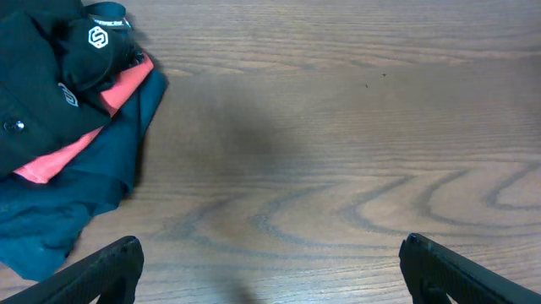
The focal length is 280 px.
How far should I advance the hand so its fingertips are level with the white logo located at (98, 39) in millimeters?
Roughly 217 mm ahead of the tips.
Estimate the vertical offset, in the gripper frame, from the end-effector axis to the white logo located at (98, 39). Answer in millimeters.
The up/down move of the end effector in its own frame that lines it up with the white logo located at (98, 39) is 55 mm up.
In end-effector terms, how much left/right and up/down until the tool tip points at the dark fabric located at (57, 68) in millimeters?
180 mm left and 35 mm up should do it.
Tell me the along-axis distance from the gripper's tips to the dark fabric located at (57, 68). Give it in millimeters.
About 163 mm, forward only.
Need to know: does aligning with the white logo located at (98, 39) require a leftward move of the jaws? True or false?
True
